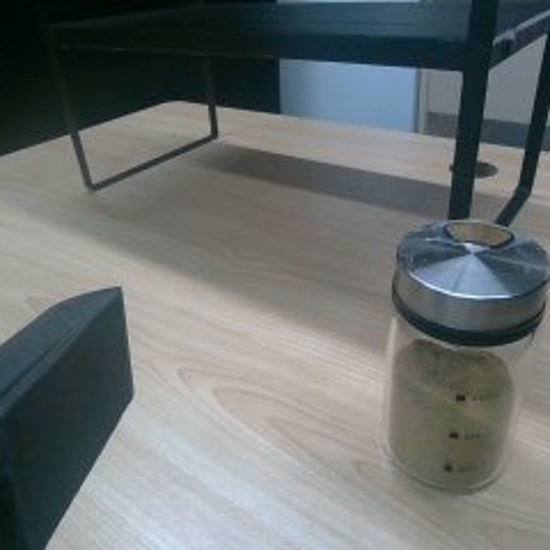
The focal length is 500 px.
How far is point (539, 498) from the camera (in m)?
0.254
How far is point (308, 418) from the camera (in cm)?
30.7
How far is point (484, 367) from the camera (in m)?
0.210
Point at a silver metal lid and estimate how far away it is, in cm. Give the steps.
Position in the image: (473, 269)
Edge pixels: (394, 272), (544, 291)
Span in the image = sqrt((544 - 394)^2 + (291 - 272)^2) = 151 px
Real span ≈ 6.0 cm
Distance from the camera = focal length * real span / span in the image = 500 * 6.0 / 151 = 19.9 cm
